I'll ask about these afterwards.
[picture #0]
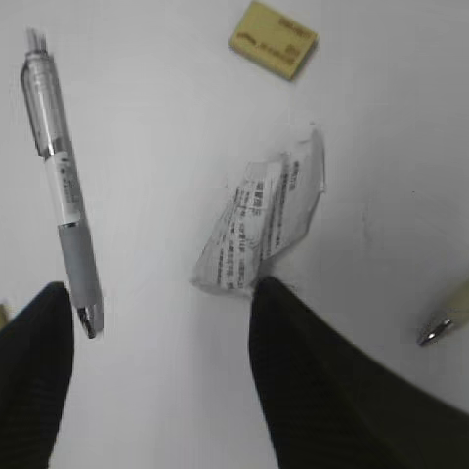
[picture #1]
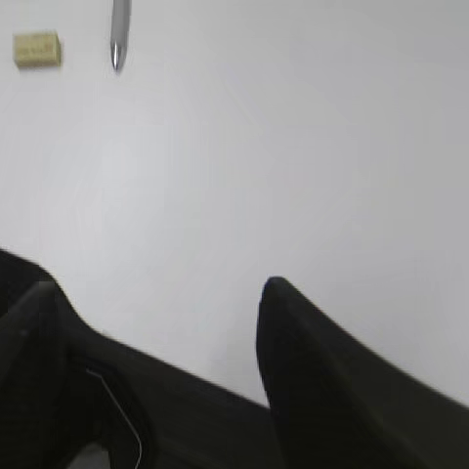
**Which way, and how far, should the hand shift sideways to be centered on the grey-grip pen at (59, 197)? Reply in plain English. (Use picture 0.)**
Close to 0.046 meters left.

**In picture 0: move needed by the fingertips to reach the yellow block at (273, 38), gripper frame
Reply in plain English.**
I'd say 0.050 meters right, 0.057 meters up and 0.118 meters forward.

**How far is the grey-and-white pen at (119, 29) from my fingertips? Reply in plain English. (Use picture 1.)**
0.286 meters.

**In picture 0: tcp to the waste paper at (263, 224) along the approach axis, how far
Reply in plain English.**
Close to 0.061 meters.

